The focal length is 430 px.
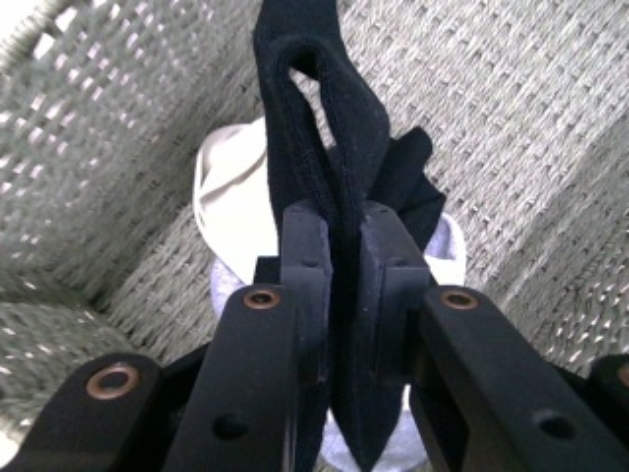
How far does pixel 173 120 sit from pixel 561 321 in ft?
0.829

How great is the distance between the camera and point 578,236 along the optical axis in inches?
10.02

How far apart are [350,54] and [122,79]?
0.129 meters

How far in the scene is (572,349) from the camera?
8.82 inches

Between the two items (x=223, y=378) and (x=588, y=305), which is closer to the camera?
(x=223, y=378)

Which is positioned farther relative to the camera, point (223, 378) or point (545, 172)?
point (545, 172)

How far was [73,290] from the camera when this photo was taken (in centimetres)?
24.2

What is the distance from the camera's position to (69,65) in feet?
0.516

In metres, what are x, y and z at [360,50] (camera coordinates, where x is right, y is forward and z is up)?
(0.027, 0.251, 0.109)

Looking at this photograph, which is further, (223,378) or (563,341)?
(563,341)

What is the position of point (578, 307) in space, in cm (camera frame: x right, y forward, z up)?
(14.7, 23.9, -4.0)

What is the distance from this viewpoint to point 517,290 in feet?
0.827

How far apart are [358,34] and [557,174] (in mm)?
144

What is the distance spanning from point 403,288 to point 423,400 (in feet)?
0.068

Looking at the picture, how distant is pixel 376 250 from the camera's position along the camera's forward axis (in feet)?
0.291

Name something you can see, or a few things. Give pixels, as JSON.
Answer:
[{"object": "black sock", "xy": [323, 148]}]

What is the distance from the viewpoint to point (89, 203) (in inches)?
9.36

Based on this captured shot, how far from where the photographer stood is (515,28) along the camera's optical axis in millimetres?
254
